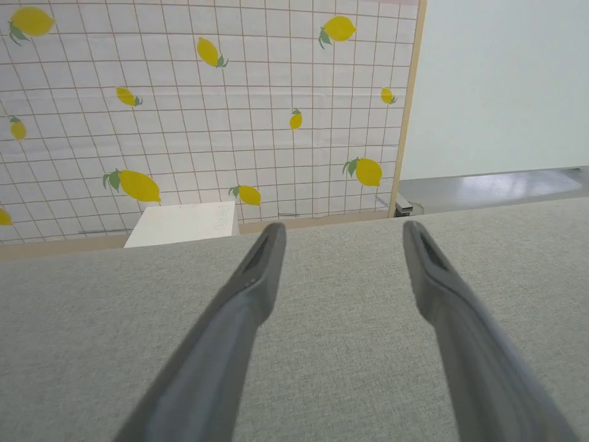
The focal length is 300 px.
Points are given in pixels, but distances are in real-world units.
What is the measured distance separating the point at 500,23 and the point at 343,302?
108.7cm

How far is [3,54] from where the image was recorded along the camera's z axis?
24.09 inches

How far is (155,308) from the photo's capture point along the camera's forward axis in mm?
252

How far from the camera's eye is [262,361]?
20.3 cm

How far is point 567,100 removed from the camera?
100.3 cm

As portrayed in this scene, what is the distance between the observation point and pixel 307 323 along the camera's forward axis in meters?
0.228

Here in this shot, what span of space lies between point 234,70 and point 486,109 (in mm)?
871

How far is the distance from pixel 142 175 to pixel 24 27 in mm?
350

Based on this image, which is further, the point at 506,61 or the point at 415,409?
the point at 506,61

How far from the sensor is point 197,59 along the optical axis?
25.97 inches

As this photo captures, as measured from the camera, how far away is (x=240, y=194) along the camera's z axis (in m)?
0.848

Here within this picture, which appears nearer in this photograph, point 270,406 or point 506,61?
point 270,406

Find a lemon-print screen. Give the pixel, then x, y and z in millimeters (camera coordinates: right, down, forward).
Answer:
(124,110), at (-374, -245, 699)

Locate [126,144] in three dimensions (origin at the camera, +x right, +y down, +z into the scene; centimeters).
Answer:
(-39.0, -17.9, 74.0)

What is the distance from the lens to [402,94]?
0.747m

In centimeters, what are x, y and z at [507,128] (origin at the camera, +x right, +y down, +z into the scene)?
(79.8, -35.0, 103.6)

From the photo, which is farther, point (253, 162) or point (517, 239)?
point (253, 162)

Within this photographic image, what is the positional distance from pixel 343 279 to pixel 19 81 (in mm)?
784
